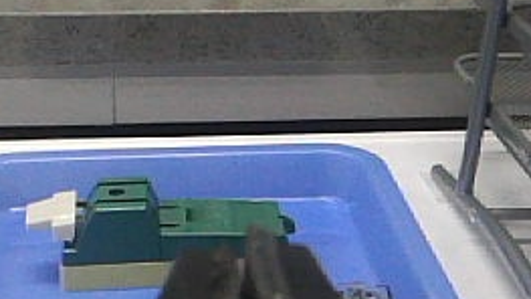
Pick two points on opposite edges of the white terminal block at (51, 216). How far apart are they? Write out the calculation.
Real span ≈ 2.7 cm
Opposite edges: (27, 216), (77, 216)
Apparent span = 77 - 27 = 50 px
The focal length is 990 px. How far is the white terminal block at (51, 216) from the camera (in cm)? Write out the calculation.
Depth = focal length × real span / apparent span = 990 × 2.7 / 50 = 53.5 cm
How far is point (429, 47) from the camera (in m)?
0.721
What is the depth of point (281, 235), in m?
0.515
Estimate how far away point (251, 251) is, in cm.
11.7
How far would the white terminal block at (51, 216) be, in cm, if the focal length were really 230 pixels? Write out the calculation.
Depth = focal length × real span / apparent span = 230 × 2.7 / 50 = 12.4 cm
